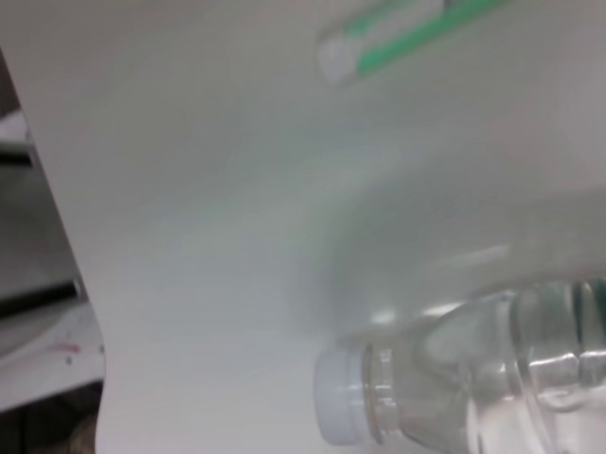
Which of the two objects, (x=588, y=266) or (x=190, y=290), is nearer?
(x=588, y=266)

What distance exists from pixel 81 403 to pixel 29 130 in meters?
1.027

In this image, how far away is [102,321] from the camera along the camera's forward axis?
9.97 inches

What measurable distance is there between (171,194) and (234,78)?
54 millimetres

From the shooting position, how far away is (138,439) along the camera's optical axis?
0.254 metres

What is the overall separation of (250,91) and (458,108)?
0.266ft

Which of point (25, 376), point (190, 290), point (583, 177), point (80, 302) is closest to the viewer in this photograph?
point (583, 177)

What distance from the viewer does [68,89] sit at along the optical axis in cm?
24.7

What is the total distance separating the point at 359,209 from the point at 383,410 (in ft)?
0.260

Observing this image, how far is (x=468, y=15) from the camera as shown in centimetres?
20.9

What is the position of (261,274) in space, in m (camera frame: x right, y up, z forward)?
(-0.020, -0.019, 0.236)

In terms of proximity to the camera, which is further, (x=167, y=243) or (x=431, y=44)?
(x=167, y=243)

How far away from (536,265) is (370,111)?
3.31 inches

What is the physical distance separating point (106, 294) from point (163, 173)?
0.060 meters

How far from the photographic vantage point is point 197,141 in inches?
9.31

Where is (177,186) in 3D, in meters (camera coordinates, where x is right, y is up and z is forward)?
(-0.055, 0.017, 0.240)

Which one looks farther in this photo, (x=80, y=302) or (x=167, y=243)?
(x=80, y=302)

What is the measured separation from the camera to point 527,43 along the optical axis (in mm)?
206

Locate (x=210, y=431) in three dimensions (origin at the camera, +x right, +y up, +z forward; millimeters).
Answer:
(-42, -87, 246)

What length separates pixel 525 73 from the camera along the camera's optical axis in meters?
0.207

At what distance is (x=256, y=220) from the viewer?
23.4cm

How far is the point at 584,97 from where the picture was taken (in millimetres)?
204

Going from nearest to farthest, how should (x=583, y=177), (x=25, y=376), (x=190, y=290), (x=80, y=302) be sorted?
1. (x=583, y=177)
2. (x=190, y=290)
3. (x=80, y=302)
4. (x=25, y=376)
